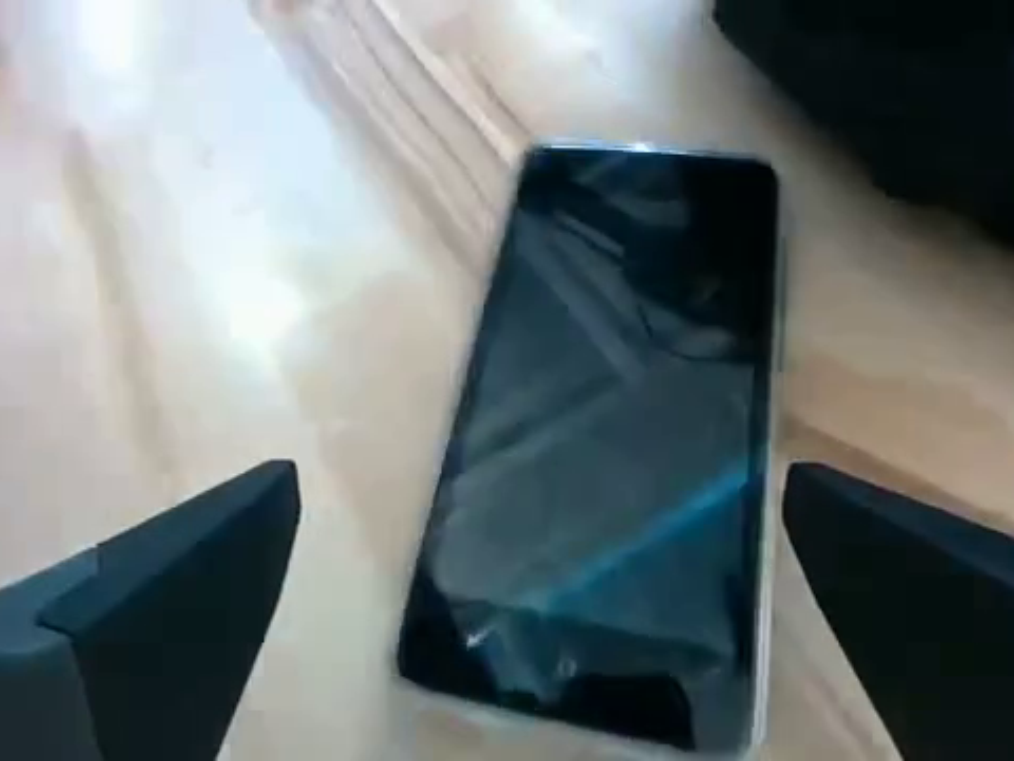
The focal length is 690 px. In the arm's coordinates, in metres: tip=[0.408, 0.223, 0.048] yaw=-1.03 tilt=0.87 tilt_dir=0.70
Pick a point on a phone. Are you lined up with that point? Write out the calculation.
Phone: pixel (607, 442)
Going straight down, the gripper lands at: (587, 566)
Offset right in the picture ≈ 0.006 m
Offset up in the picture ≈ 0.028 m
Picture right, in the arm's axes = (cos(yaw), sin(yaw)) = (cos(-1.03), sin(-1.03)) = (0.515, -0.857)
Picture up, in the arm's axes = (-sin(yaw), cos(yaw)) = (0.857, 0.515)
Move = offset right · picture right + offset up · picture up = 0.006 · (0.515, -0.857) + 0.028 · (0.857, 0.515) = (0.027, 0.009) m
New position = tip + move = (0.408, 0.223) + (0.027, 0.009) = (0.435, 0.232) m
Length of the move = √(0.027² + 0.009²) = 0.028 m
Lined up (within 0.02 m)? 0.028 ≥ 0.02, so no
